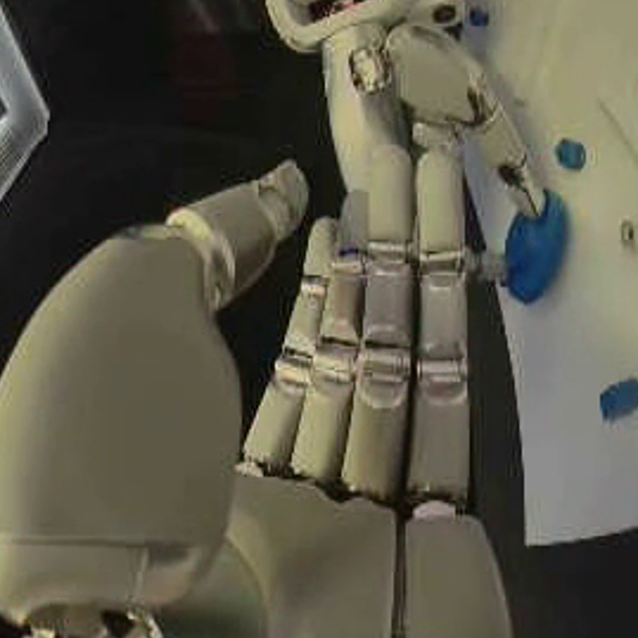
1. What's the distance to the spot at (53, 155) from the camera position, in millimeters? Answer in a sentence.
The range from the camera to the spot at (53, 155) is 1110 mm.
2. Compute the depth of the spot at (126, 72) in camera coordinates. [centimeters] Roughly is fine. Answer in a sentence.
From the viewpoint of this photo, the spot at (126, 72) is 112 cm away.
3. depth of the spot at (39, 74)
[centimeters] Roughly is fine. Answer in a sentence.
In this image, the depth of the spot at (39, 74) is roughly 110 cm.
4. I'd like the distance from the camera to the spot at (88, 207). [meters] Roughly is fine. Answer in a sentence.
Measured from the camera, the spot at (88, 207) is 0.92 m away.
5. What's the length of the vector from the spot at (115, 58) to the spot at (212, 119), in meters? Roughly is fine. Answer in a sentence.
In the real scene, the spot at (115, 58) and the spot at (212, 119) are separated by 0.68 m, point to point.
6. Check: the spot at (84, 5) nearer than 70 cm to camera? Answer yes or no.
no
